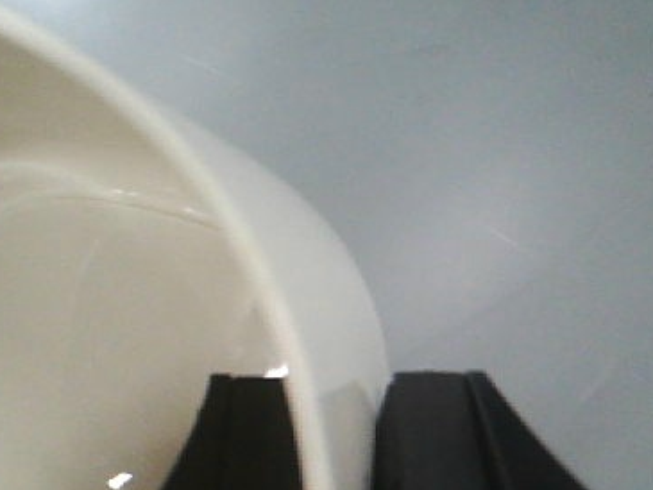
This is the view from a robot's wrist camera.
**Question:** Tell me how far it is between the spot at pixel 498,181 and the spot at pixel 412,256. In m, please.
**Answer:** 0.24 m

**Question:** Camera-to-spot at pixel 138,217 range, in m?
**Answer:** 0.17 m

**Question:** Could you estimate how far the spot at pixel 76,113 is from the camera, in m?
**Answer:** 0.15 m

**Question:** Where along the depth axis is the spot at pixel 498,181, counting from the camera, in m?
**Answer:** 1.56 m

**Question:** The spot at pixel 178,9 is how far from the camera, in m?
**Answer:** 2.00 m

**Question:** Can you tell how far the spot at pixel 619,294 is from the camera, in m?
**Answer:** 1.37 m

